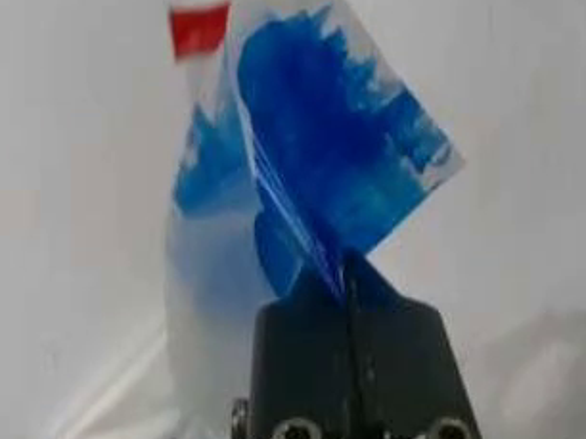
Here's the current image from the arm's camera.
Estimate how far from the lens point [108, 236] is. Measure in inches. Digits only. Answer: 15.2
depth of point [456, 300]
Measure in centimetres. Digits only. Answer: 54.0
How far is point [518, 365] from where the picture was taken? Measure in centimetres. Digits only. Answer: 58.2
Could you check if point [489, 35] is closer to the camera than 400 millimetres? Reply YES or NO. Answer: NO
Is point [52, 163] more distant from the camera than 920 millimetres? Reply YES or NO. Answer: NO
